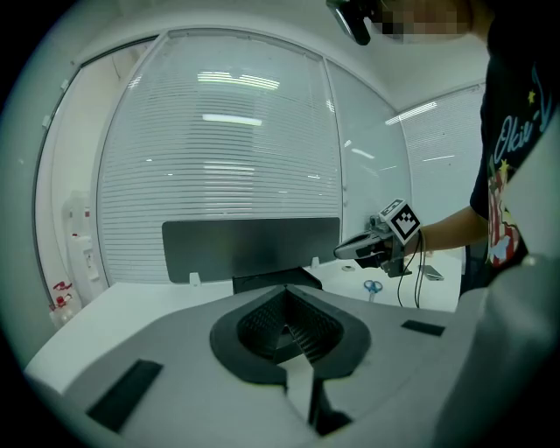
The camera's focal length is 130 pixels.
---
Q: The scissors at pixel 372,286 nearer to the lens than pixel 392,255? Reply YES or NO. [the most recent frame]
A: NO
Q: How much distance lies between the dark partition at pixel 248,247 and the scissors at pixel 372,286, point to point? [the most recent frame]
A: about 19.6 inches
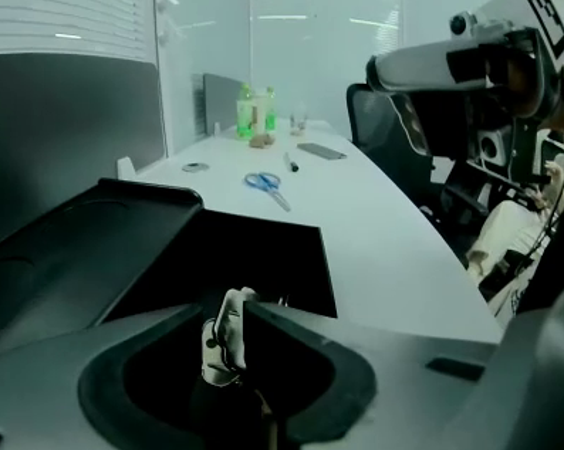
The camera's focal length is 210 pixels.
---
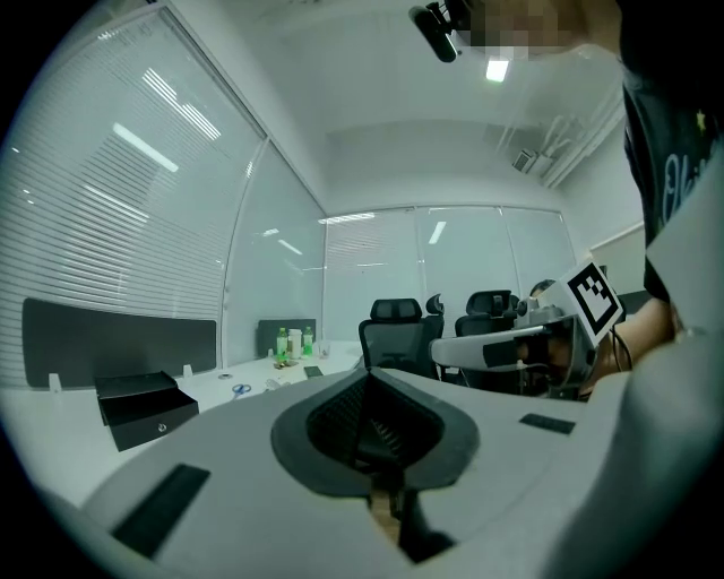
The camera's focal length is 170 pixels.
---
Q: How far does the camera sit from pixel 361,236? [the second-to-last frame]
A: about 12.1 inches
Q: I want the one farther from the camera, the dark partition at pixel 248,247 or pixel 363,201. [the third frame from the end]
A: pixel 363,201
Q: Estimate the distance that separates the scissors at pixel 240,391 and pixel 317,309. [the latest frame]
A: about 54.7 inches
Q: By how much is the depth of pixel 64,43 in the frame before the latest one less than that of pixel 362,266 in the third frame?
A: 73.1 inches
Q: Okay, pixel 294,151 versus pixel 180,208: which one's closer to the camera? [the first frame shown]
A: pixel 180,208
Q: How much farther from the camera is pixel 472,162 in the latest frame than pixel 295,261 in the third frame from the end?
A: 54.1 inches
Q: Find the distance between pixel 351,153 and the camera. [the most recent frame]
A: about 90.0 inches
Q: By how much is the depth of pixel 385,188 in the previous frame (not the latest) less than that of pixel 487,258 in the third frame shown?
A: 50.8 inches
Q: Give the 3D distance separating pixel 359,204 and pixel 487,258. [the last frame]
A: about 68.4 inches
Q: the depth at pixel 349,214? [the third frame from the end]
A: about 29.8 inches
